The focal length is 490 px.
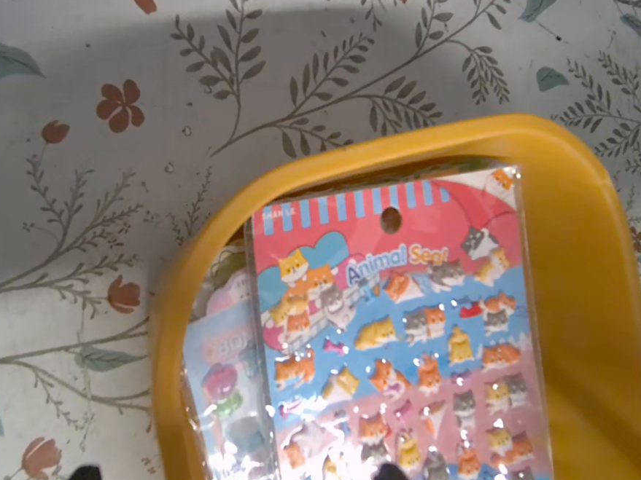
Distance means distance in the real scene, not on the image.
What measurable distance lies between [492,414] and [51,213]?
150 mm

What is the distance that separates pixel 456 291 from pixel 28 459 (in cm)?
14.0

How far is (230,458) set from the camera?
0.431ft

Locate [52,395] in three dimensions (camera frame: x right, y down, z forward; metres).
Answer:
(-0.085, 0.046, 0.145)

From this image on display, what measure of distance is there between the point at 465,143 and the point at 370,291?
48mm

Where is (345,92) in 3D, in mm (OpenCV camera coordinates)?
(9, -57, 202)

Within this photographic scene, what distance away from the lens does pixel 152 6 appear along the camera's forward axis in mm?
160

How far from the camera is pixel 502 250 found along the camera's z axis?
6.51 inches

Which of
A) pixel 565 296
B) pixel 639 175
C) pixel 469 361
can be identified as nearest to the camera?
pixel 469 361

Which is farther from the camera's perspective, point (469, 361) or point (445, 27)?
point (445, 27)

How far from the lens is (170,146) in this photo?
164 millimetres

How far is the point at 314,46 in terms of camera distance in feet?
0.639

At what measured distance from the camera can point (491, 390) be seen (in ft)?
0.540

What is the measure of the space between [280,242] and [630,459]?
14.0 cm

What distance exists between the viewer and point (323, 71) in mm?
197

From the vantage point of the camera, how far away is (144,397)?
0.527ft

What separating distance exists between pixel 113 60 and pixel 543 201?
0.496 ft

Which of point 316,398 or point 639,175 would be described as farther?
point 639,175

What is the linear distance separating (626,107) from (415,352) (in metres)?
0.220

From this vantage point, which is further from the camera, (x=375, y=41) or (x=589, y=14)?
(x=589, y=14)

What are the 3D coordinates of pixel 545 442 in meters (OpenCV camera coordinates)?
(0.069, 0.060, 0.174)

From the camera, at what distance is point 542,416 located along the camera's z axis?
0.568 ft

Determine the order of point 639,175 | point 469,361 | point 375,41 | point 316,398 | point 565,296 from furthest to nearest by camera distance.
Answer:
point 639,175, point 375,41, point 565,296, point 469,361, point 316,398
